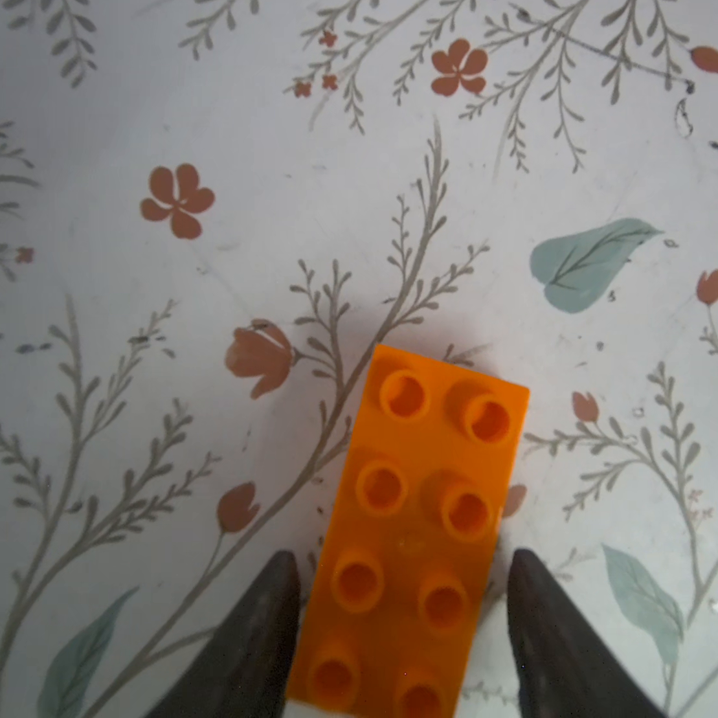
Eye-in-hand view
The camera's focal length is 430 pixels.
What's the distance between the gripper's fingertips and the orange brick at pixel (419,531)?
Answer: 0.8 in
